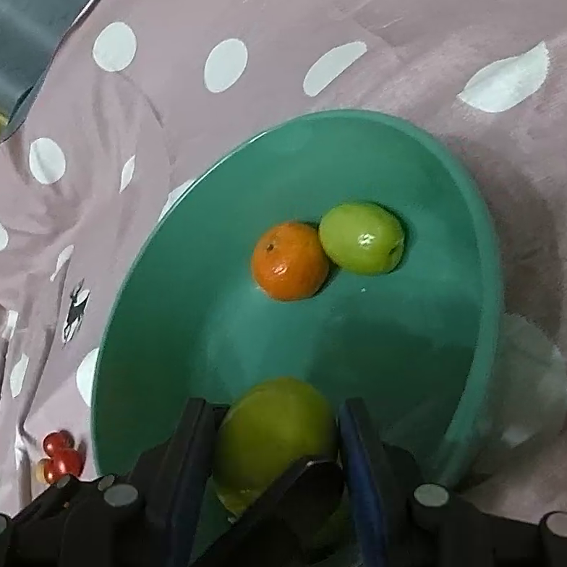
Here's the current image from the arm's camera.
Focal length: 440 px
**Question:** Looking at the orange mandarin, how wide is it? Roughly is fine.
**Answer:** 4 centimeters

**Question:** What's nearer the camera in this picture, the green fruit seen at x=361, y=236 or the yellow-green fruit seen at x=273, y=443?
(A) the yellow-green fruit (B) the green fruit
**Answer:** (A) the yellow-green fruit

**Question:** In three-dimensional space, how far apart are the green fruit seen at x=361, y=236 and the orange mandarin seen at x=288, y=259?
(A) 1 centimeter (B) 2 centimeters (C) 3 centimeters (D) 4 centimeters
**Answer:** (D) 4 centimeters

**Question:** What distance is the orange mandarin from the camera at?
(A) 23 centimeters (B) 74 centimeters (C) 41 centimeters
**Answer:** (A) 23 centimeters

